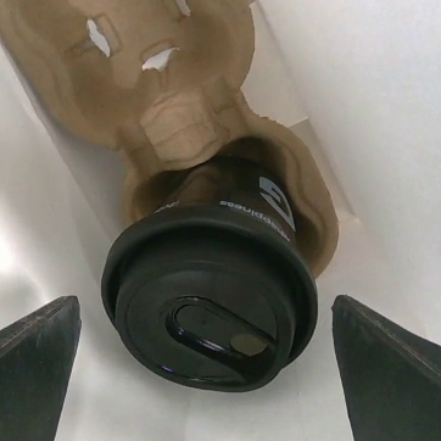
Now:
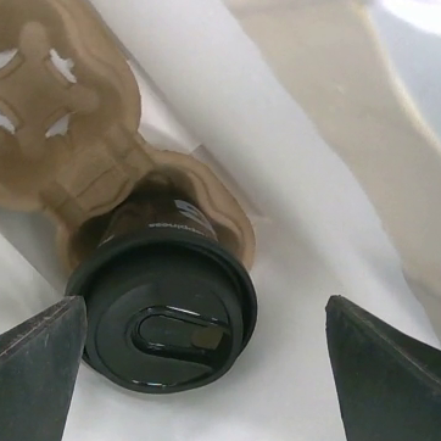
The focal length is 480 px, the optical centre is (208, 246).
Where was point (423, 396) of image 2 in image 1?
on the gripper
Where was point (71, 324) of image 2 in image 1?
on the gripper
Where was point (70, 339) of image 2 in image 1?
on the gripper
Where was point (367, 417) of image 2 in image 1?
on the gripper
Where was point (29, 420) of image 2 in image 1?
on the gripper
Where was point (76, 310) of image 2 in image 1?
on the gripper
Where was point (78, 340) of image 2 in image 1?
on the gripper
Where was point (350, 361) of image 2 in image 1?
on the gripper
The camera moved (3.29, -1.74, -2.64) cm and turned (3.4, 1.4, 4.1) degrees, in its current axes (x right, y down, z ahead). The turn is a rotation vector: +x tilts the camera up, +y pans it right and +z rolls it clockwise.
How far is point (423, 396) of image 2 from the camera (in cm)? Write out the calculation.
Same point in image 1: it moves with the camera, so can't triangulate
Depth ≈ 8.2 cm
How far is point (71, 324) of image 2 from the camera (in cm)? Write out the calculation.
Same point in image 1: it moves with the camera, so can't triangulate
Depth ≈ 13.4 cm
